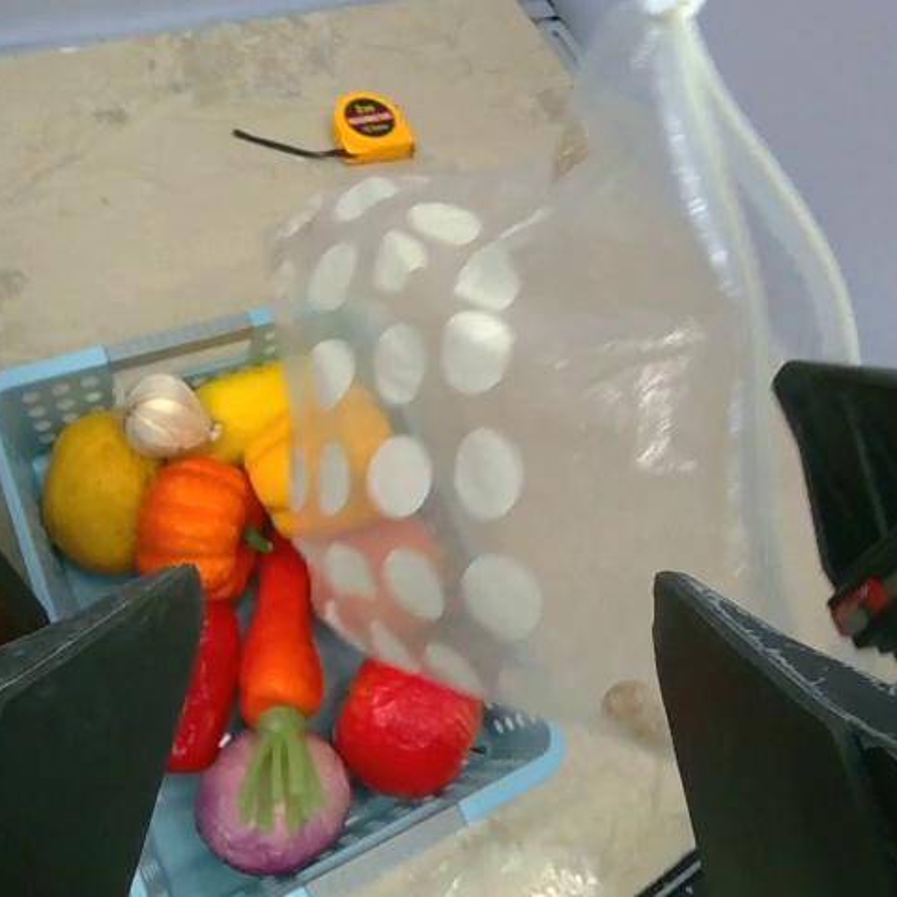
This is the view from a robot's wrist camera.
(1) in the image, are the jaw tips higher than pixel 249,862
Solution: Yes.
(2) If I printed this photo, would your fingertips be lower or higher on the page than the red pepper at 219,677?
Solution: The fingertips are higher in the photo.
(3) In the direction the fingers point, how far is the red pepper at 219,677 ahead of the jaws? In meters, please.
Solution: Estimated 0.103 m.
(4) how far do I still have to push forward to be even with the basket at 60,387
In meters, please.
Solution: That'd be 0.229 m.
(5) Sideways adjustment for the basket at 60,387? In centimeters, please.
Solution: 20.7 cm to the left or so.
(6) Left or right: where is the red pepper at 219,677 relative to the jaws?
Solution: Left, I think.
